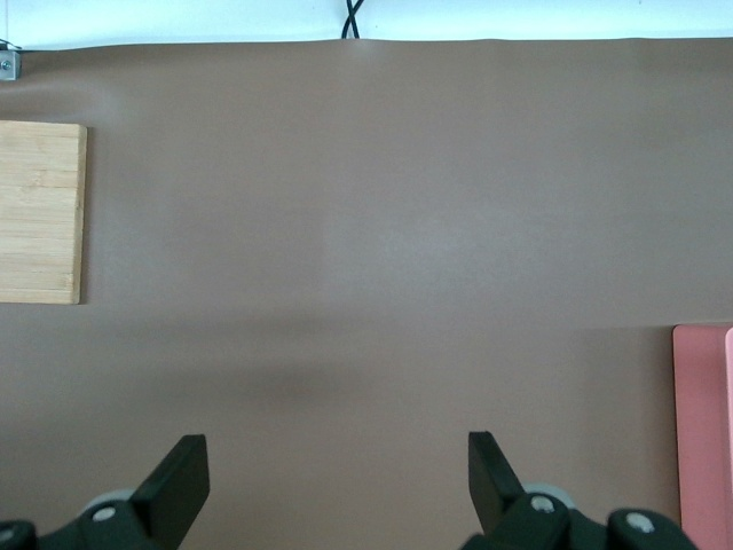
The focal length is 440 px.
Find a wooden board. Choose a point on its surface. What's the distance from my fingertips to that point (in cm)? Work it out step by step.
Where the fingertips would meet: at (340, 438), depth ≈ 16.4 cm
Wooden board: at (41, 155), depth ≈ 57.8 cm
Ahead = object depth − fingertip depth = 57.8 − 16.4 = 41.4 cm
Right of the fingertips ≈ -42.0 cm
Down from the fingertips ≈ -22.0 cm
Distance = √(ahead² + right² + down²) = √(41.4² + (-42.0)² + (-22.0)²) = 62.9 cm
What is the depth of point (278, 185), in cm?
59.4
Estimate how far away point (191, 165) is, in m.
0.594
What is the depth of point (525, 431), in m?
0.588
